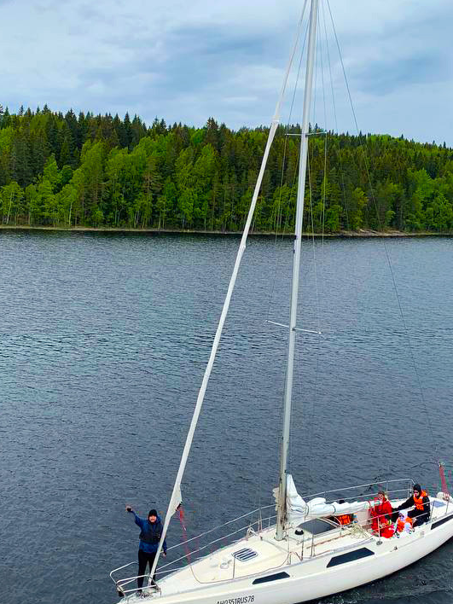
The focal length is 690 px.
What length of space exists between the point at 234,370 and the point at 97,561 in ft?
106

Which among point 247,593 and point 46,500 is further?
point 46,500

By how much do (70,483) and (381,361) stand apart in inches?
1442

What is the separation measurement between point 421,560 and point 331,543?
5484mm

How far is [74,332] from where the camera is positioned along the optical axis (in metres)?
74.6

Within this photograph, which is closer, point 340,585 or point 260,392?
point 340,585

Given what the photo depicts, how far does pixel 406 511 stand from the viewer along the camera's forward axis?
107ft

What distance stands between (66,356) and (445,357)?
37338 mm

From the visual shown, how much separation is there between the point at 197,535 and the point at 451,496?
46.3ft

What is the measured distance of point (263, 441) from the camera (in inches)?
1828

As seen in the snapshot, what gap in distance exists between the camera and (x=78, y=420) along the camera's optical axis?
48.8m

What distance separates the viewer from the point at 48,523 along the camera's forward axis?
34884 millimetres

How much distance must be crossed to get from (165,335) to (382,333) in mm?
24868

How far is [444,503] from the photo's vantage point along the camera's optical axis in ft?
115

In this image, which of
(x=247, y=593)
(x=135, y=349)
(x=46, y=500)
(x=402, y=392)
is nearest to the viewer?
(x=247, y=593)

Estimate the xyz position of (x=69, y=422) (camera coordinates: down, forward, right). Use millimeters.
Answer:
(8405, 48237, -10839)

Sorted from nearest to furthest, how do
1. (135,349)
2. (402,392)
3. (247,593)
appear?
(247,593) → (402,392) → (135,349)

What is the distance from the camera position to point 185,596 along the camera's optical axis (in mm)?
27069

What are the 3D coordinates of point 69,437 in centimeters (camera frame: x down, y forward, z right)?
(891, 4574, -1027)

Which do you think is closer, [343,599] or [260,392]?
[343,599]

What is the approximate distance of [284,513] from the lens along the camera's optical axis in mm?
30801

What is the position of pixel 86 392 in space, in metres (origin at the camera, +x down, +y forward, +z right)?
(7.21, 54.74, -10.98)

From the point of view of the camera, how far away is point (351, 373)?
62.5 metres
